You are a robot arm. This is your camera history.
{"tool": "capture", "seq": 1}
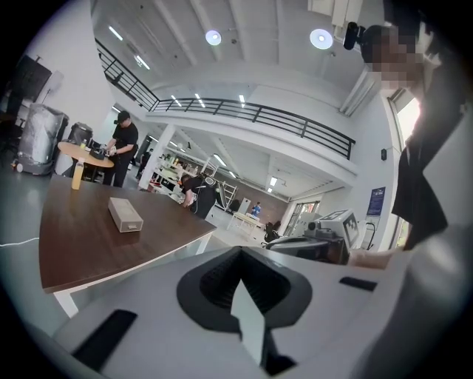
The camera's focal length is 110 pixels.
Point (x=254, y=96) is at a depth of 2.8 m.
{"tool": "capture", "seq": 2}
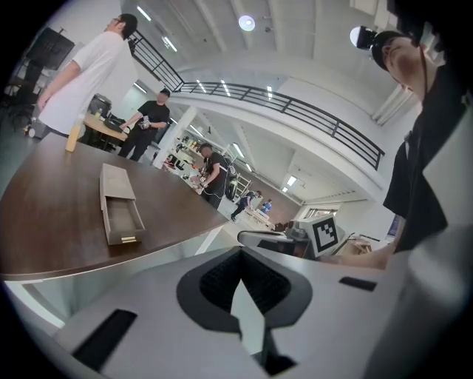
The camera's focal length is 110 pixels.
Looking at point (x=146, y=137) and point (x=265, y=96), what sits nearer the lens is point (x=146, y=137).
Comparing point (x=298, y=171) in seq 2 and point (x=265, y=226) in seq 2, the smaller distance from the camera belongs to point (x=298, y=171) in seq 2.
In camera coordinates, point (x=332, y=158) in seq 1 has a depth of 1.9 m.
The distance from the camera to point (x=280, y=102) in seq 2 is 2.3 m.
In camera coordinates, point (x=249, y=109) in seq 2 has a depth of 2.2 m.
